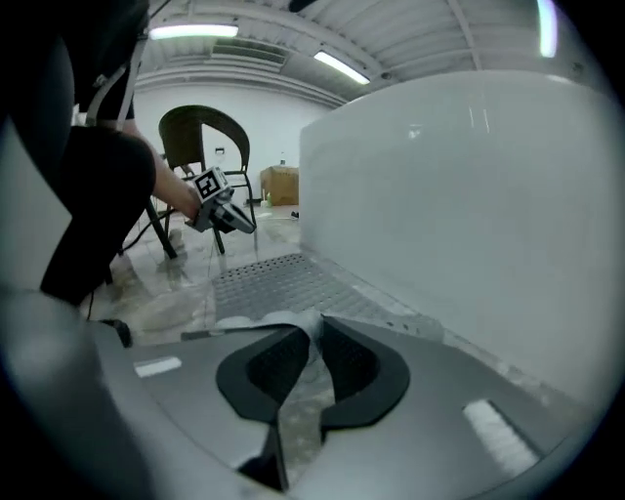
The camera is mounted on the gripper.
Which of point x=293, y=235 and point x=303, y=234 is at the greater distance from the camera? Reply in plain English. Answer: The farther one is point x=293, y=235.
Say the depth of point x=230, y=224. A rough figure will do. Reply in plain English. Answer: The camera is 14 in from point x=230, y=224.
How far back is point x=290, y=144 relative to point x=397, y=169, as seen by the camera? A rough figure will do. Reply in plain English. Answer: Point x=290, y=144 sits 101 in further back.
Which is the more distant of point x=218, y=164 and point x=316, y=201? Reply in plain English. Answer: It would be point x=218, y=164.
